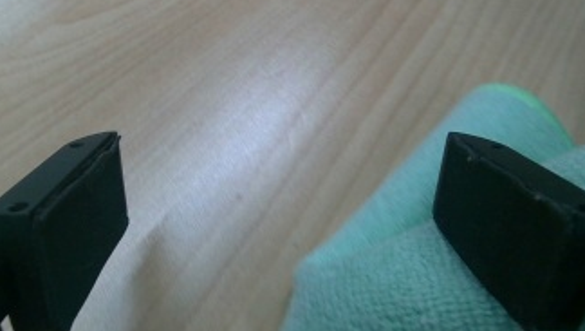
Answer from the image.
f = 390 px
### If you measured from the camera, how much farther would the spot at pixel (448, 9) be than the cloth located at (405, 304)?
4.0in

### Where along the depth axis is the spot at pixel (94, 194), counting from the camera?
3.2in

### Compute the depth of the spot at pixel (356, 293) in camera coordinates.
3.8in

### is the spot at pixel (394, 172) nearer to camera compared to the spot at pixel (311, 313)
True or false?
false

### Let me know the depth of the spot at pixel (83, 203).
3.0in

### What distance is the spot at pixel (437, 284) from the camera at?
3.6in

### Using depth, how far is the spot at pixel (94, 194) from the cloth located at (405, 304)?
2.8in

